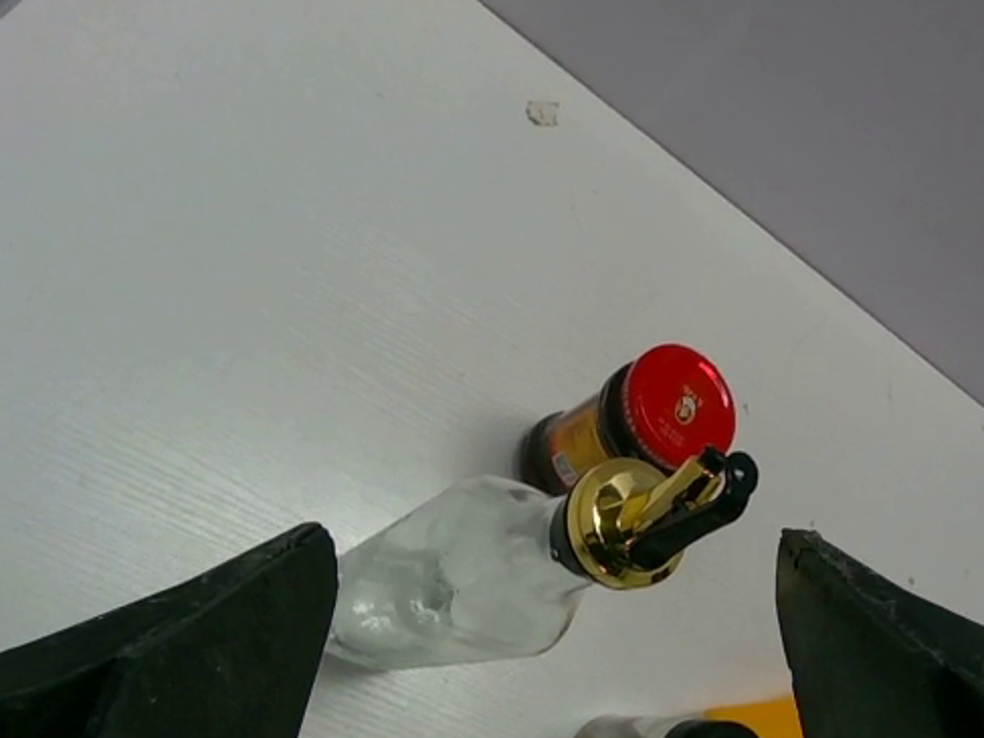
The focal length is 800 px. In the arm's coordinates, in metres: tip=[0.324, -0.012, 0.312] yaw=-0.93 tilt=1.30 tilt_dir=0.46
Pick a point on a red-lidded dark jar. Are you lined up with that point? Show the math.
Red-lidded dark jar: pixel (665, 405)
Spot straight below the gripper: (250, 672)
Error right in the image ≈ 0.150 m
Error up in the image ≈ 0.124 m
Image right, in the arm's axes = (cos(yaw), sin(yaw)) = (cos(-0.93), sin(-0.93)) = (0.598, -0.802)
Image up, in the arm's axes = (-sin(yaw), cos(yaw)) = (0.802, 0.598)
Move = error right × image right + error up × image up = 0.150 × (0.598, -0.802) + 0.124 × (0.802, 0.598) = (0.189, -0.046) m
New position = tip + move = (0.324, -0.012) + (0.189, -0.046) = (0.513, -0.058) m
Length of the move = √(0.189² + (-0.046)²) = 0.195 m
Lined up (within 0.02 m)? 0.195 ≥ 0.02, so no
